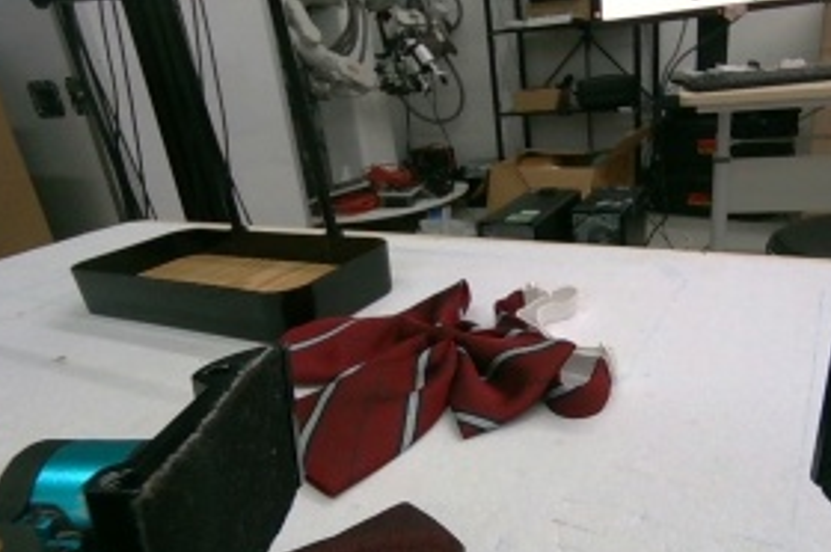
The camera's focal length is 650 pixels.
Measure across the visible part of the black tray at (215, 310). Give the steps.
True size ≈ 19.9 cm
Edge pixels: (75, 277), (386, 292)
Size in the image = sqrt((386 - 75)^2 + (292 - 277)^2) = 311 px
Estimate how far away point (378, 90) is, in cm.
322.1
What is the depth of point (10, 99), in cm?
194.3
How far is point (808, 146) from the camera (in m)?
2.153
